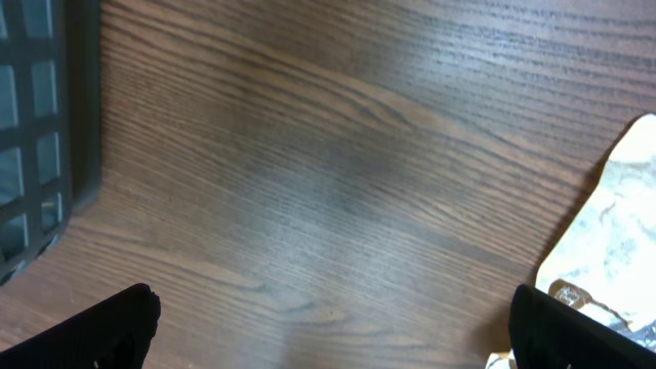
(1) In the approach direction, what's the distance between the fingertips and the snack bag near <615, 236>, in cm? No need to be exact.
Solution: Close to 8cm.
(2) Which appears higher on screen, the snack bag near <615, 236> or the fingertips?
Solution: The snack bag near <615, 236> is higher in the photo.
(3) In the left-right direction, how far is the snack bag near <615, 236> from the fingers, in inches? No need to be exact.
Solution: Probably 6in right.
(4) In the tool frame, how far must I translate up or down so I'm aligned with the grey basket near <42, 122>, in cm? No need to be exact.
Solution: It's 3cm up.
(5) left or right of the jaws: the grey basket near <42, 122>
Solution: Left, as far as I can tell.
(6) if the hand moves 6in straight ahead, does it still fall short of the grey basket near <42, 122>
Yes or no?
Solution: No
